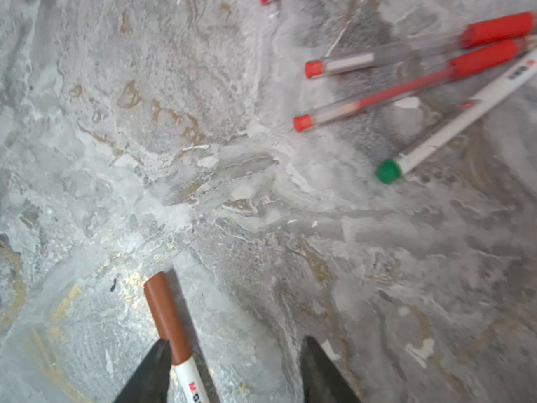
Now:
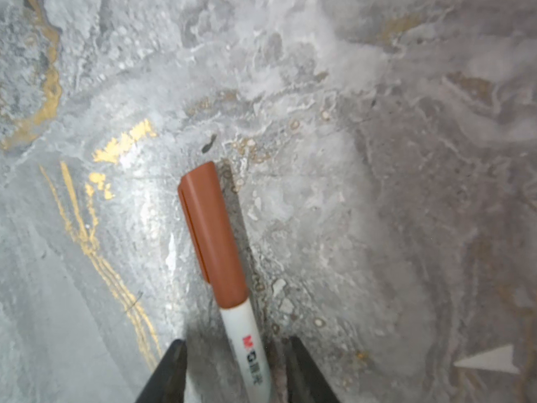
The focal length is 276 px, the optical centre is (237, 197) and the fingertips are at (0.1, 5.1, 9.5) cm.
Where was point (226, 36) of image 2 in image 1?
[107, 224]
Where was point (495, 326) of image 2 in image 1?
[312, 331]
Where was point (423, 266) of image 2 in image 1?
[255, 310]
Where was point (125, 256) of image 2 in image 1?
[81, 375]
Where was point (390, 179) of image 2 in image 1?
[217, 267]
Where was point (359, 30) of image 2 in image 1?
[173, 198]
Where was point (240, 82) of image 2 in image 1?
[121, 245]
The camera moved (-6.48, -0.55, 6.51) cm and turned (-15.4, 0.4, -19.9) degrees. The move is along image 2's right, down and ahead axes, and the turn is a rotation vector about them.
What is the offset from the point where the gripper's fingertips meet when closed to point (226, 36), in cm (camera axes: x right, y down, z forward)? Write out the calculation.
Match in image 1: (107, 224)
Lens distortion: small
Corrected for the turn = (107, 224) rotated by (15.4, -0.4, 19.9) degrees = (112, 102)
Disparity in x = 112 − 226 = -114 px
Pixels from centre = 112 − 237 = -125 px
Depth = (focal length × move right − pixels from centre × move ahead) / disparity = (276 × (-6.48) − (-125) × 6.51) / (-114) = (-1788.48 − (-813.75)) / (-114) = -974.73 / (-114) = 8.6 cm
Right of the camera ≈ -0.3 cm
Down from the camera ≈ -4.6 cm
From the fingertips = (right, down, depth) − fingertips = (-0.3, -4.6, 8.6) − (0.1, 5.1, 9.5) = (-0.4, -9.7, -0.9) cm
Would the fingertips close on that exact spot? no
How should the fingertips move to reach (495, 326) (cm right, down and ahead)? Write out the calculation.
Match in image 1: (312, 331)
Lens distortion: small
Corrected for the turn = (312, 331) rotated by (15.4, -0.4, 19.9) degrees = (270, 264)
Disparity in x = 270 − 495 = -225 px
Pixels from centre = 270 − 237 = 33 px
Depth = (focal length × move right − pixels from centre × move ahead) / disparity = (276 × (-6.48) − 33 × 6.51) / (-225) = (-1788.48 − 214.83) / (-225) = -2003.31 / (-225) = 8.9 cm
Right of the camera ≈ 8.4 cm
Down from the camera ≈ 3.9 cm
From the fingertips = (right, down, depth) − fingertips = (8.4, 3.9, 8.9) − (0.1, 5.1, 9.5) = (8.3, -1.2, -0.6) cm
Would the fingertips close on that exact spot? no
